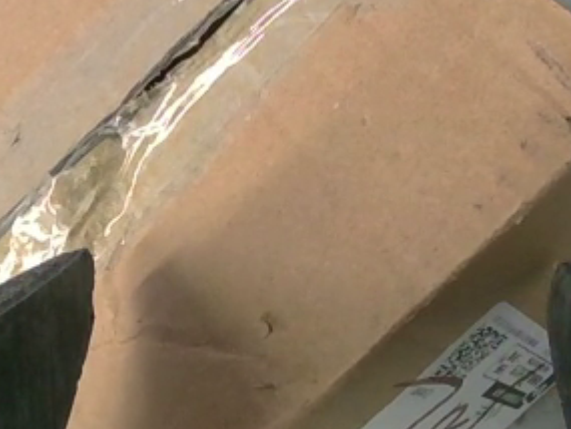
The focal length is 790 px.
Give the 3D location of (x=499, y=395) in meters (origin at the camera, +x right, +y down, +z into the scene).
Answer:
(0.051, 0.043, 0.185)

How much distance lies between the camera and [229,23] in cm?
16.9

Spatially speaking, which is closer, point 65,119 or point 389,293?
point 389,293

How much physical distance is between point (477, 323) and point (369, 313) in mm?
25

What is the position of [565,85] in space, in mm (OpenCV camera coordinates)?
(47, -21, 126)

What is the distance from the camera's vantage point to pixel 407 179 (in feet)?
0.445

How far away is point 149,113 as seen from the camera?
173mm

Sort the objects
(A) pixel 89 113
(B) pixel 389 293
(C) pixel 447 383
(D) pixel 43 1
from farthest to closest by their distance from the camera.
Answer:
(D) pixel 43 1
(A) pixel 89 113
(C) pixel 447 383
(B) pixel 389 293

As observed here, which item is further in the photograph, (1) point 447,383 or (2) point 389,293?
(1) point 447,383

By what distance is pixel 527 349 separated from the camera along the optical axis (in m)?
0.170

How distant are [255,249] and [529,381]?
0.086 metres

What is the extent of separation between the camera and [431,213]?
13.1cm

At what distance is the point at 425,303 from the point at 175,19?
91 mm

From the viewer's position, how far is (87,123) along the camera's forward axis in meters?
0.182

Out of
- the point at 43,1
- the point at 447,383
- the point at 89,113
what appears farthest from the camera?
the point at 43,1

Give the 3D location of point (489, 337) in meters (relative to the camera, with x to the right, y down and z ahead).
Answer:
(0.040, 0.024, 0.153)

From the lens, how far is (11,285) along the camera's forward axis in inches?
5.05

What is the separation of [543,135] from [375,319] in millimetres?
41

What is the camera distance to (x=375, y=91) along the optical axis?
0.144 metres

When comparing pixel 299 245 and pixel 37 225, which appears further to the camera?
pixel 37 225

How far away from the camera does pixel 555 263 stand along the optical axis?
0.144m

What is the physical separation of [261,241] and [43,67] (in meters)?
0.085

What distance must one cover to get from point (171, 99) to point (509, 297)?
3.22 inches
